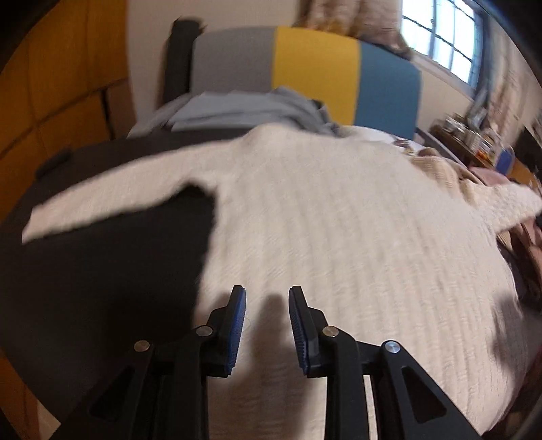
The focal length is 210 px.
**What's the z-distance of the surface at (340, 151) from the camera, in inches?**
12.6 inches.

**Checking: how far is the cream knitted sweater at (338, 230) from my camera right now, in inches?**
7.7 inches.

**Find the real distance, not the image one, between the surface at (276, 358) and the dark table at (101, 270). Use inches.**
8.0 inches.

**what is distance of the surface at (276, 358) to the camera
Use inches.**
4.8 inches.

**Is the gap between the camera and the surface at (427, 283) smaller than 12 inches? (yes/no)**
Yes.

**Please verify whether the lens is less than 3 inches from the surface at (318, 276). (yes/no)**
No.

